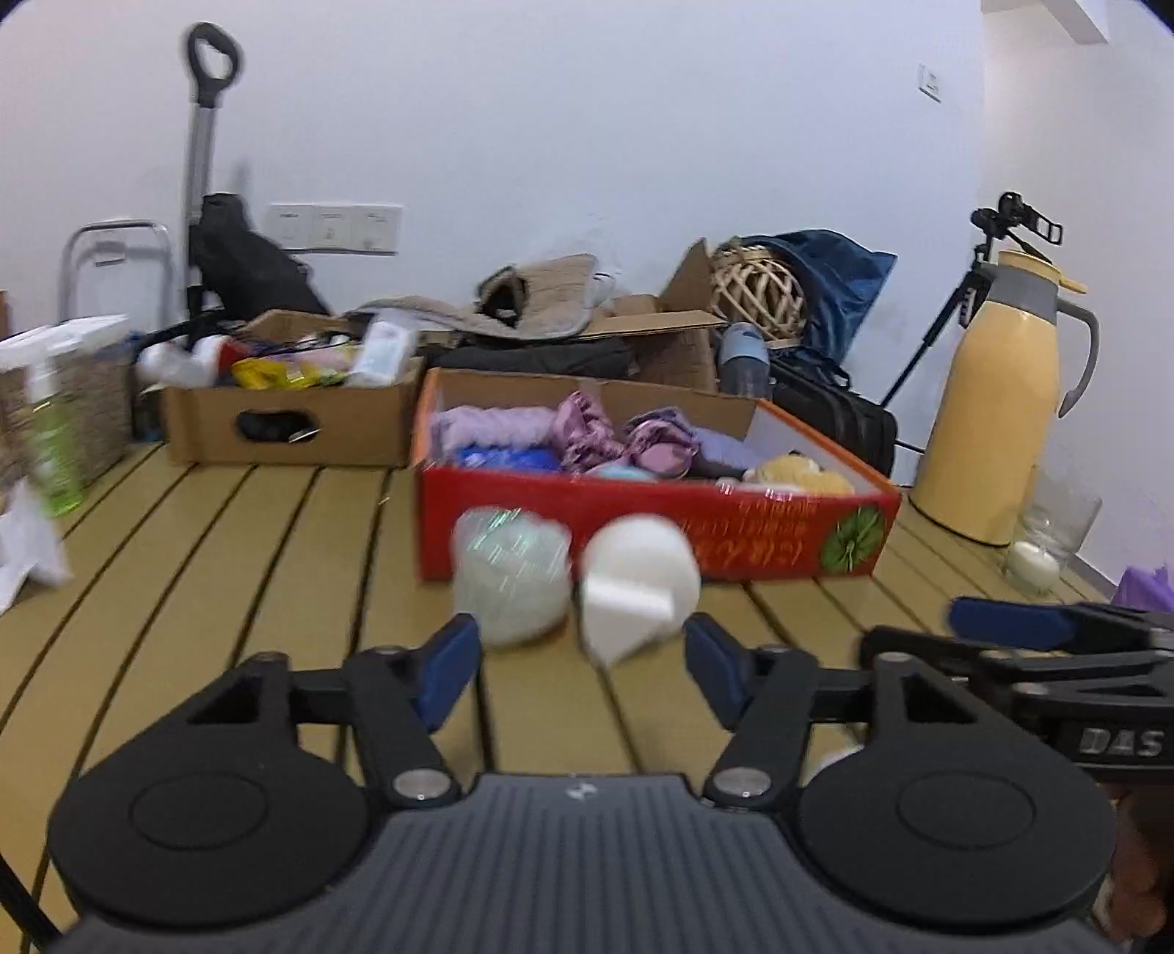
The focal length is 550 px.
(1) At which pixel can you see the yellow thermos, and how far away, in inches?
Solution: <991, 412>, 17.0 inches
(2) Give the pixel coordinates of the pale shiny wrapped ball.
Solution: <511, 580>
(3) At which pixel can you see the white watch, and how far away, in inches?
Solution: No white watch in view.
